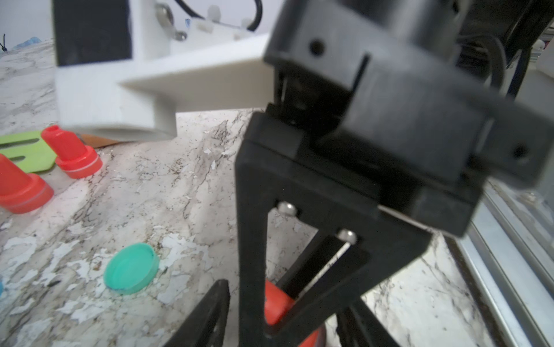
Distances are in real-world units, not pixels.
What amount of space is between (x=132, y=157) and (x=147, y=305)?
0.448 feet

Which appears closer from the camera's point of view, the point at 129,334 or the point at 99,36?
the point at 99,36

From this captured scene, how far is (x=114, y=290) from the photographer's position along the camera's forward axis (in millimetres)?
109

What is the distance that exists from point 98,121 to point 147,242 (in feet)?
0.317

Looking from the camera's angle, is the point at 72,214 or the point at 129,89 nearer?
the point at 129,89

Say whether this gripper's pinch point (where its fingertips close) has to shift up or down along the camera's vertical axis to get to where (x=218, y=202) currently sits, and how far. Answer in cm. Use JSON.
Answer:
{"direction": "up", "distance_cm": 3.1}

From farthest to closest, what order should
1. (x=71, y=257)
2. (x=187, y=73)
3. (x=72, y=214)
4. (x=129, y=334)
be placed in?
1. (x=72, y=214)
2. (x=71, y=257)
3. (x=129, y=334)
4. (x=187, y=73)

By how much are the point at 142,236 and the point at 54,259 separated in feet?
0.167

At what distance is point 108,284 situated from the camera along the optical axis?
0.108 m

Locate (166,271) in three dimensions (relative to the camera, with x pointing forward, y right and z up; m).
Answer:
(0.122, -0.071, -0.056)

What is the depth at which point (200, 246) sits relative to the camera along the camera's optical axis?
13.4 cm

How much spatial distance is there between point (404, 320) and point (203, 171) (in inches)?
7.01

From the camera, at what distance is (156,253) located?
0.129 m

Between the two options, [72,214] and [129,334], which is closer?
[129,334]

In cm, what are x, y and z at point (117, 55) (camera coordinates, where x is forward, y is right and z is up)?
(6.3, -5.3, 3.7)

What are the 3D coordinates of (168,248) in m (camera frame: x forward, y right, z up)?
(0.132, -0.076, -0.045)

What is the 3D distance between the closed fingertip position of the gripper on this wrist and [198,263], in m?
0.061

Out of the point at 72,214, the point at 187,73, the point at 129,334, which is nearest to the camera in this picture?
the point at 187,73

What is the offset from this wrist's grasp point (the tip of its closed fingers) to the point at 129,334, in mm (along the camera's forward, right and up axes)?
(6, -78, -26)

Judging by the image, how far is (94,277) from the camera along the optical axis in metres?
0.118

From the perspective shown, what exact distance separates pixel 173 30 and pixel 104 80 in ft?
0.100

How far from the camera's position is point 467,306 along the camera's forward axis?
0.380 feet

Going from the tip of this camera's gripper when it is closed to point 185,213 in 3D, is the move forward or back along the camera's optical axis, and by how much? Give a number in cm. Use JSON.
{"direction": "forward", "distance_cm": 5.5}

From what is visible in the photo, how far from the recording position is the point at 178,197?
16.1cm

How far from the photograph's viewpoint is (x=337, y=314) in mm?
80

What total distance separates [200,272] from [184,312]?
0.021 m

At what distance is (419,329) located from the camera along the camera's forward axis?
0.107 metres
